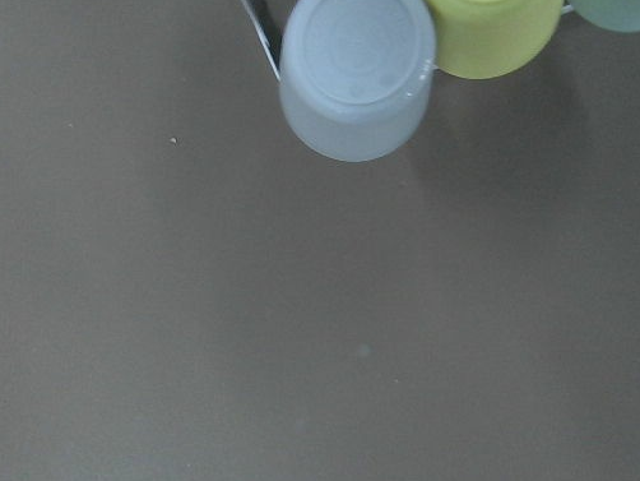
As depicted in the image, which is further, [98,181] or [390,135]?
[98,181]

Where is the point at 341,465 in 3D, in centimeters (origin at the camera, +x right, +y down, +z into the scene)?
(1.4, 15.2, 39.8)

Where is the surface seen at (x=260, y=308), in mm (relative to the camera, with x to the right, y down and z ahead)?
(-40, 45, 397)

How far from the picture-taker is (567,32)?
1.228ft

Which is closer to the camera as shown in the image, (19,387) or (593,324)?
(593,324)

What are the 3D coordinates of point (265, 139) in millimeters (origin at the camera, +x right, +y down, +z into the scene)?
(-35, -66, 391)

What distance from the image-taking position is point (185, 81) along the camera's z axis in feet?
1.288

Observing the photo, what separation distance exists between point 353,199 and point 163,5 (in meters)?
0.176

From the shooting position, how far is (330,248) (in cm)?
39.2

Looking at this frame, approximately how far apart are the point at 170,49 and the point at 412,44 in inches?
8.60

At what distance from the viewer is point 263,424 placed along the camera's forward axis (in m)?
0.400

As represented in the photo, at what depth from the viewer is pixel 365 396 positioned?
15.54 inches

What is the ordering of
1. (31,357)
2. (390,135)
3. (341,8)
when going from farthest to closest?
(31,357) → (390,135) → (341,8)

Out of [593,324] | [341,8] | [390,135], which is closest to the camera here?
[341,8]

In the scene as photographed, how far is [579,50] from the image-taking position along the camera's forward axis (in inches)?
14.74

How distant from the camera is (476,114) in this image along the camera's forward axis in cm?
38.1

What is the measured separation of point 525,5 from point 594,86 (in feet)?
0.582

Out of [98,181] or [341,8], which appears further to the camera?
[98,181]

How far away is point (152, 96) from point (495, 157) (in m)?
0.227

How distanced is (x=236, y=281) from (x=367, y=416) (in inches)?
4.98

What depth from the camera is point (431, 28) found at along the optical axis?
8.93 inches

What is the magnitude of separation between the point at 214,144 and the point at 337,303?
5.19 inches

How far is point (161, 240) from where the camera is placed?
0.399 meters
